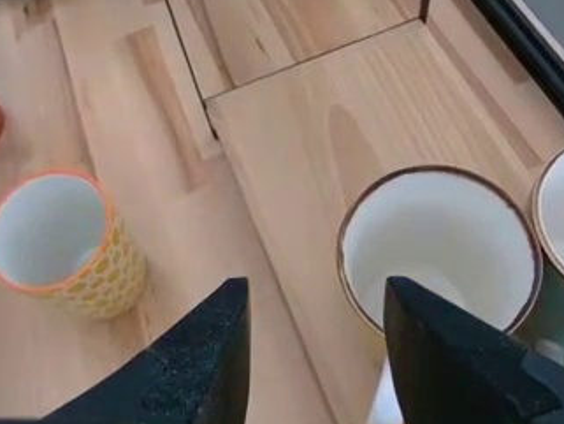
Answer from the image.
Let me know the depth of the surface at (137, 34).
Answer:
Around 57.5 centimeters.
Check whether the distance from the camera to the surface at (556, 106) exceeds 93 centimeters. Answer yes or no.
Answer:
no
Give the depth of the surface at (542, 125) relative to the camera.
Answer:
48.1 centimeters or so.
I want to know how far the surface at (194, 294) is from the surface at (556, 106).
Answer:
I'd say 34.1 centimeters.
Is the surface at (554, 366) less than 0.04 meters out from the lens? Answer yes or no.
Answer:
no
